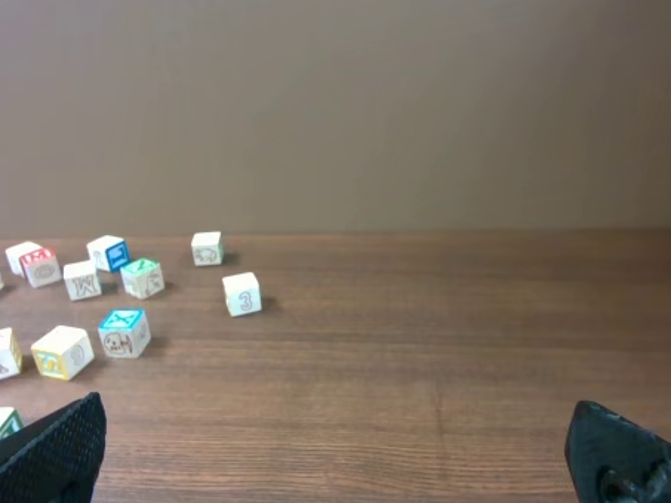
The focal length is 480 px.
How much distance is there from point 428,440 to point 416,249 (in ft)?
0.94

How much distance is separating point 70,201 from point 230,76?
0.27 m

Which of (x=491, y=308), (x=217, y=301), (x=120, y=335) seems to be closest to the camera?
(x=120, y=335)

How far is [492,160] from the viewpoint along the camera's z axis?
58.5 centimetres

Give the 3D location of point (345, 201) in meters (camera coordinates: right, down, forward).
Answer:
(0.013, -0.063, 0.613)

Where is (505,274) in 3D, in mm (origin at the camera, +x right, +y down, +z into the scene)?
(181, 24, 511)

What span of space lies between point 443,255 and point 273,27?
31.9 cm

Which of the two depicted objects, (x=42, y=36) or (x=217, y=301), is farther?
(x=42, y=36)

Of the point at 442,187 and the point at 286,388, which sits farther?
the point at 442,187

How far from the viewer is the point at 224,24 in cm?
52.4

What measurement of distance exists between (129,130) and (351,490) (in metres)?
0.49

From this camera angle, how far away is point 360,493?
283 mm

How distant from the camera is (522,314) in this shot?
44.1cm

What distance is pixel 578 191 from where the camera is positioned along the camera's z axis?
0.60 metres

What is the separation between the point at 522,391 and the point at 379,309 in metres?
0.15

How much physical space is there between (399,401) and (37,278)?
16.37 inches

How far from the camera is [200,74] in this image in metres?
0.55

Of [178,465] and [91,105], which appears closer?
[178,465]

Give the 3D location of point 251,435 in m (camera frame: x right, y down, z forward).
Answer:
(-0.057, 0.125, 0.325)

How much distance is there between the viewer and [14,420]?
12.36 inches

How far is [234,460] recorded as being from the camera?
30.8cm

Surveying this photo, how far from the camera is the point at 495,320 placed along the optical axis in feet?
1.43

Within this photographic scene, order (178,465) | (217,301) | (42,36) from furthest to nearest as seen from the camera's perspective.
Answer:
(42,36) → (217,301) → (178,465)
